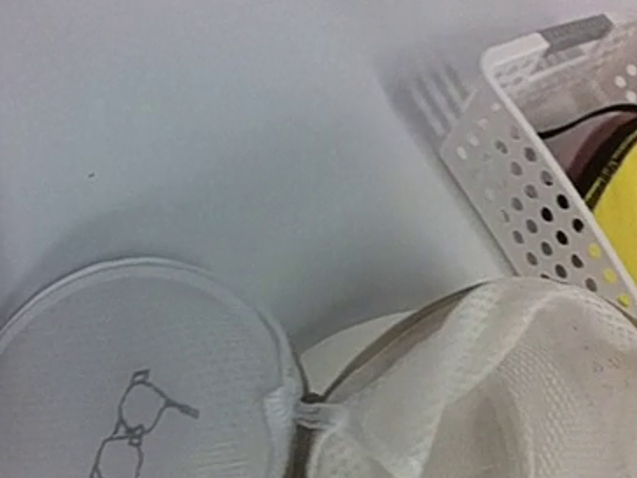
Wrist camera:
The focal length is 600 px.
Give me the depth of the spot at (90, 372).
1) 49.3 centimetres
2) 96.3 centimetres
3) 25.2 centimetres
3

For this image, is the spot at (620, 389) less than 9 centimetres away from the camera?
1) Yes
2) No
2

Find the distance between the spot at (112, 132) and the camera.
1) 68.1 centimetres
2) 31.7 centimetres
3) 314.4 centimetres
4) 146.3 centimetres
2

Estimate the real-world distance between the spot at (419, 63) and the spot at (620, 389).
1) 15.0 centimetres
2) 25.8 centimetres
2

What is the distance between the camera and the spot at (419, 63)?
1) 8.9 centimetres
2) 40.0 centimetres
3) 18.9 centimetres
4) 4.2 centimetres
2

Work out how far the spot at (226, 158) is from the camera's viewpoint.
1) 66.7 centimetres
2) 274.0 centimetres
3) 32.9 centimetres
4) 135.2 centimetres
3

